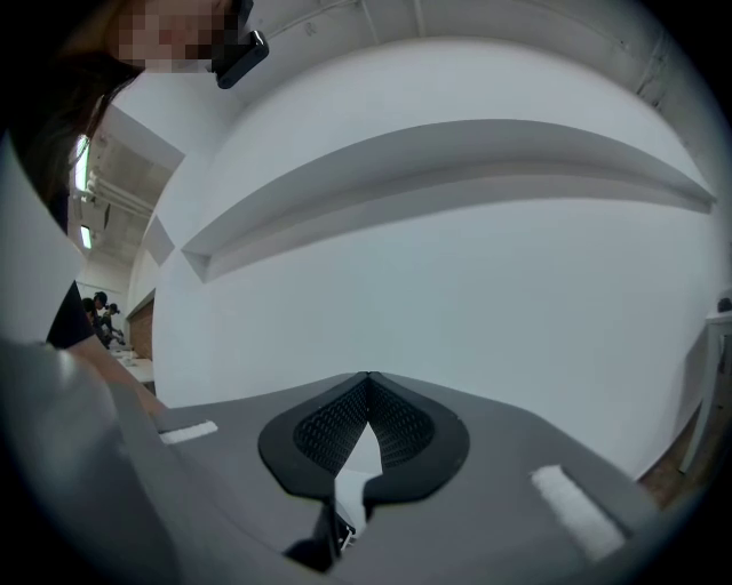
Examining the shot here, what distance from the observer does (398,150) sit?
0.35 m

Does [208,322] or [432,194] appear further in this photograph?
[208,322]

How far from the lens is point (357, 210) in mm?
471

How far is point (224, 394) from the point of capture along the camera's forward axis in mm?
560

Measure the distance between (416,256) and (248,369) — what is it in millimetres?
672

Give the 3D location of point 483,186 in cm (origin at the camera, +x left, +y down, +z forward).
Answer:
(-31.0, -27.9, 37.5)

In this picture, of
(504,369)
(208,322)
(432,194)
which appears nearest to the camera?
(504,369)

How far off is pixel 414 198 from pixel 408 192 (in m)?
0.03

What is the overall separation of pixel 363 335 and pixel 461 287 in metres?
0.26

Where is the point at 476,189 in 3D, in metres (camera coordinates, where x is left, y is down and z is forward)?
(-0.290, -0.271, 0.381)

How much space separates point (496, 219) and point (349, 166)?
1.308ft

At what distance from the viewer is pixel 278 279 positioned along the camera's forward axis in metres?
0.52

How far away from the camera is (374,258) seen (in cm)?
43.4

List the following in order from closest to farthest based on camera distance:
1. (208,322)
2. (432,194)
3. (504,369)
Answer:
(504,369)
(432,194)
(208,322)

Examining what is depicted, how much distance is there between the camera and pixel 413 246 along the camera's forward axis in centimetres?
41.0

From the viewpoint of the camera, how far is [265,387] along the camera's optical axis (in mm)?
489

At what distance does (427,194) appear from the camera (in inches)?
16.49

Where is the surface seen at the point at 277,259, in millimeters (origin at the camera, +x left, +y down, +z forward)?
(305, -100, 534)

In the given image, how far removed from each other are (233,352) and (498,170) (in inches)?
42.80

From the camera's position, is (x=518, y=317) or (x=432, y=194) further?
(x=432, y=194)

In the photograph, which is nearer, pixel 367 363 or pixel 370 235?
pixel 367 363

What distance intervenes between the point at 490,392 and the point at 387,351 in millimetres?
262

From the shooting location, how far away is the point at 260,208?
0.48 m
